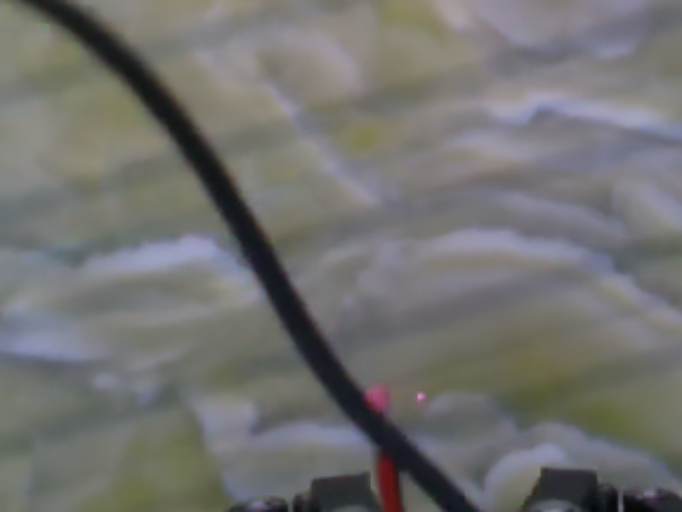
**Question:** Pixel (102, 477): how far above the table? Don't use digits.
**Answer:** zero centimetres

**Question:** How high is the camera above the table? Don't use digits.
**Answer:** thirty-seven centimetres

